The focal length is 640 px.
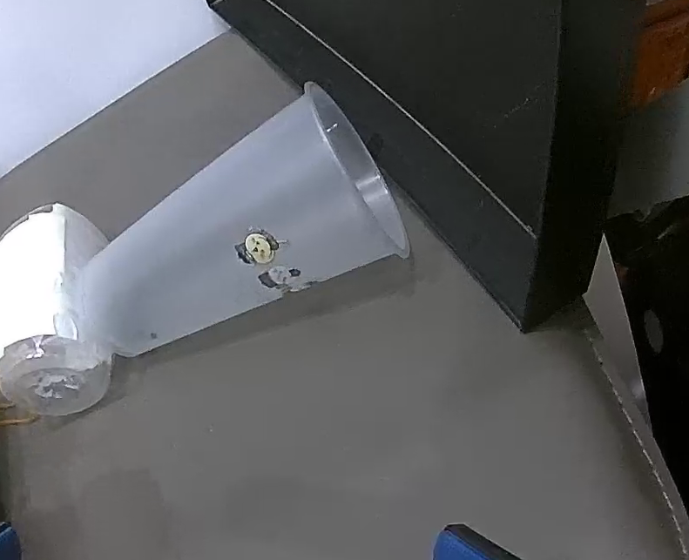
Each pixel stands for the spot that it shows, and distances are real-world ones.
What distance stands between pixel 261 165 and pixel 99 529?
0.615 ft

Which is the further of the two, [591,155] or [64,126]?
[64,126]

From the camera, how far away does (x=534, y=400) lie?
0.250 meters

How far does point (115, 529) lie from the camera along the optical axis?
0.909 feet

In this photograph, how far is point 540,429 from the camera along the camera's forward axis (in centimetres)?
24.2

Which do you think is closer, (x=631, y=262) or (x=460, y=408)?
(x=460, y=408)

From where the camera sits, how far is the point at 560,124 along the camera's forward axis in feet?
0.579

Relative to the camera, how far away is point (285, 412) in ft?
0.929

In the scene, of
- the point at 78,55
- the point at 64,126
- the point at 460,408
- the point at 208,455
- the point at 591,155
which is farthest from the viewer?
the point at 64,126

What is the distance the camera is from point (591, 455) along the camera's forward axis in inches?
9.06

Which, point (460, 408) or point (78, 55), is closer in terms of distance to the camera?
point (460, 408)

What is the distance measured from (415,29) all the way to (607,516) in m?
0.219

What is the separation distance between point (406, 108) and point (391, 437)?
0.594ft

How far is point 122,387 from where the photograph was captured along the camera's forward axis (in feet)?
1.052

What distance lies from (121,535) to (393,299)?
168 millimetres

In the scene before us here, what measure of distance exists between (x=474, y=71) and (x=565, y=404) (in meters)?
0.138

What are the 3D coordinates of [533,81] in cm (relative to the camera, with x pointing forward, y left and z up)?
(22.3, -7.0, 7.3)

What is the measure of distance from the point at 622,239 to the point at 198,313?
0.384 metres

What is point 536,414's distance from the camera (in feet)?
0.809

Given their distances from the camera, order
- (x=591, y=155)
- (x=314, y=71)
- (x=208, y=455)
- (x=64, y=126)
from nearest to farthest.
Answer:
(x=591, y=155) → (x=208, y=455) → (x=314, y=71) → (x=64, y=126)

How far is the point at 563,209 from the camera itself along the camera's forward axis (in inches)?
8.20

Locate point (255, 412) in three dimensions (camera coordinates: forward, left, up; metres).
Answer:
(0.287, 0.040, -0.060)

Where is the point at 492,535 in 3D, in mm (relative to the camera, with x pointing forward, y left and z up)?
(226, -58, -93)
